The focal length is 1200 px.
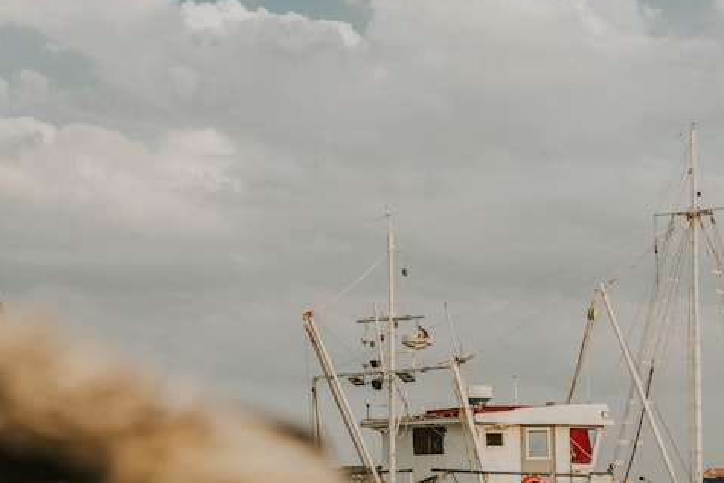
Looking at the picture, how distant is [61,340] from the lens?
0.85 m

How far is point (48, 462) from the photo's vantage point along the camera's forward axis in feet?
2.63

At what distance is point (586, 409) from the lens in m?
29.7

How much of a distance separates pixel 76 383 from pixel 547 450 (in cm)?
2948

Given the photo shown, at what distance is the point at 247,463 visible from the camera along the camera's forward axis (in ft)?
2.44

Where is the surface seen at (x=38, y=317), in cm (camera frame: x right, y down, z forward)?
(-24, 6, 88)

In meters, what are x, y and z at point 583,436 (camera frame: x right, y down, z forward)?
(5.52, 4.88, 30.14)

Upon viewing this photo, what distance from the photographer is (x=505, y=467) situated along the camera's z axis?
2901cm

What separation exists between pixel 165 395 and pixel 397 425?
29.1 m

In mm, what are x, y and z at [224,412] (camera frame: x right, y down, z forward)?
(-96, 119, 835)

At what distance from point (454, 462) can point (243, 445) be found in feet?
97.1

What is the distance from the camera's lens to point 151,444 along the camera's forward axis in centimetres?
77

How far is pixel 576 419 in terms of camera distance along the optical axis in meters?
29.6

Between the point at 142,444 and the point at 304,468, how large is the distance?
11cm

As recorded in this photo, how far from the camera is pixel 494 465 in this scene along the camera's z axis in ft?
95.1

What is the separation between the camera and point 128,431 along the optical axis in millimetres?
791
